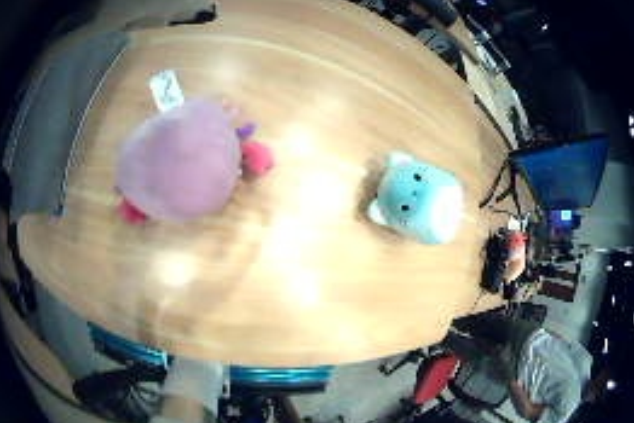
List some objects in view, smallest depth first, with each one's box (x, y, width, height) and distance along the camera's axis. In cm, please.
1. pink plush toy: [116, 99, 157, 126], 11.8 cm
2. light blue plush toy: [368, 152, 97, 92], 18.6 cm

